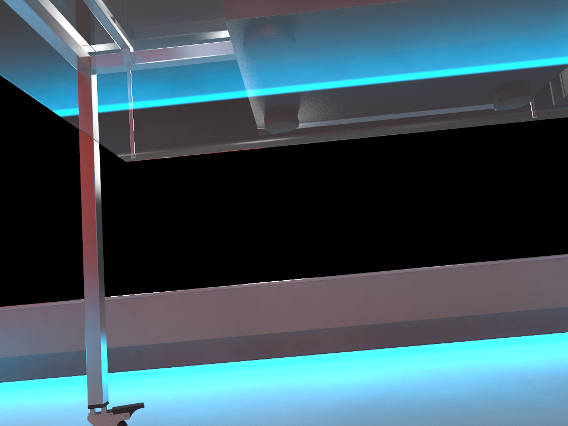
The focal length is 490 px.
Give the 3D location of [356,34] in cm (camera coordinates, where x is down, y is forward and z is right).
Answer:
(-18, 49, 7)

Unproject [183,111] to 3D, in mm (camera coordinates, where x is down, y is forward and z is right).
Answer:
(-134, 651, -133)

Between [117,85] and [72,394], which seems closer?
[117,85]

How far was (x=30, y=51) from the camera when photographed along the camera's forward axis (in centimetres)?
46

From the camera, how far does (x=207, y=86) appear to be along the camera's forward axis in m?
0.58

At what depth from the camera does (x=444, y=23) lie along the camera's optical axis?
0.48 m

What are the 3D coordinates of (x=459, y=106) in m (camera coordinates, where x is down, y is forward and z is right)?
(-0.16, 0.73, 0.26)

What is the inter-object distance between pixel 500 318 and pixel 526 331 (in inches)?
3.7

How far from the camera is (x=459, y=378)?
1083mm

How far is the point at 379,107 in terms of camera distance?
71 cm

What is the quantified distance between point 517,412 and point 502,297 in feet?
2.38

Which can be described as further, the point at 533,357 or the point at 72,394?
the point at 72,394

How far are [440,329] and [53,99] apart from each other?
1.44 m

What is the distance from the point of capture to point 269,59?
526 millimetres

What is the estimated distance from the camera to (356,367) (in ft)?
4.39

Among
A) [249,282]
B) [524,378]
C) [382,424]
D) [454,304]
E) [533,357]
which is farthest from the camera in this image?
[249,282]

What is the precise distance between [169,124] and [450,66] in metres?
0.38

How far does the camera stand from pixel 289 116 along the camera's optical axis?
0.71 m

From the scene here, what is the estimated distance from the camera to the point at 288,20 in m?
0.45

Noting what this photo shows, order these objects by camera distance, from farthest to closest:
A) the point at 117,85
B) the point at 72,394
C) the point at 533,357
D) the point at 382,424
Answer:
the point at 72,394 → the point at 533,357 → the point at 382,424 → the point at 117,85

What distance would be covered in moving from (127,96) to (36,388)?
1.25 meters

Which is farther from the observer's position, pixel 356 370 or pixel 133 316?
pixel 133 316

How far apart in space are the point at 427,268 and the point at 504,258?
973 millimetres
